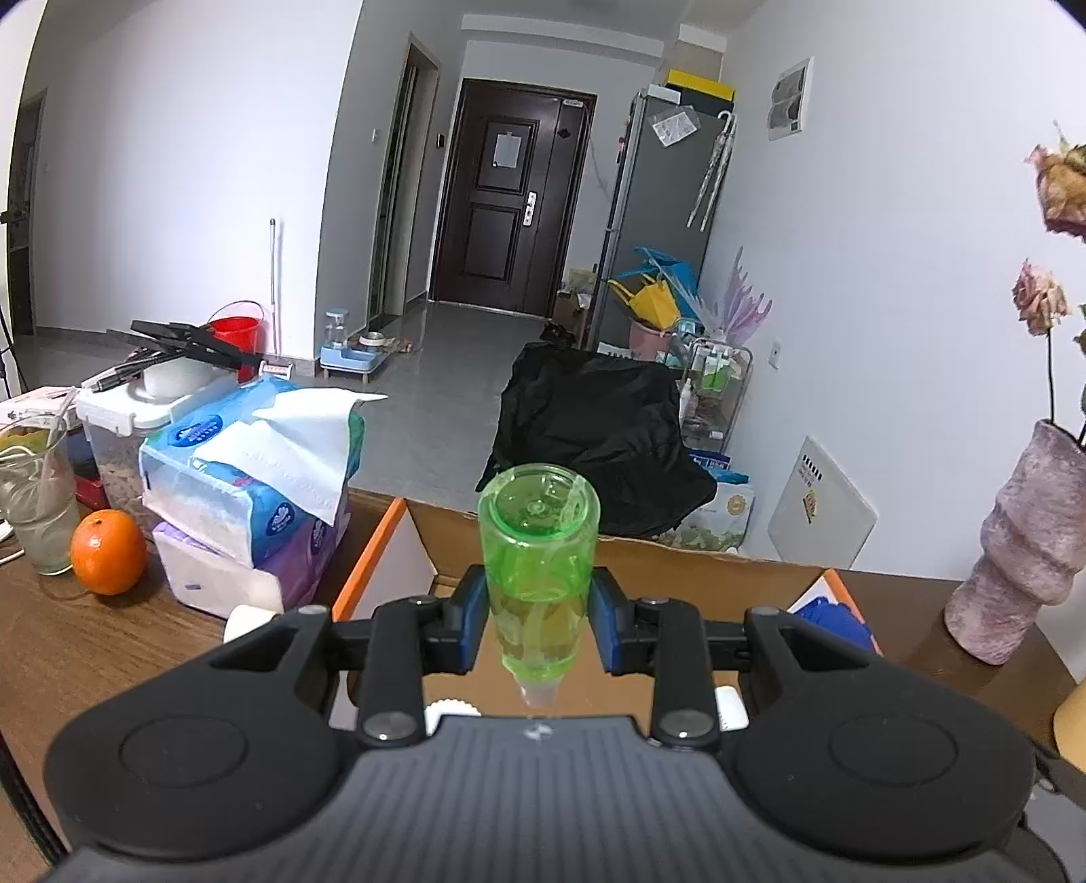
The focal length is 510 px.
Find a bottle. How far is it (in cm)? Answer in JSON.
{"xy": [537, 510], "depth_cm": 13.5}
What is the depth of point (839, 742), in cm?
5.0
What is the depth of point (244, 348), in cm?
227.5
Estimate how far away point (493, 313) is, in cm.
439.0
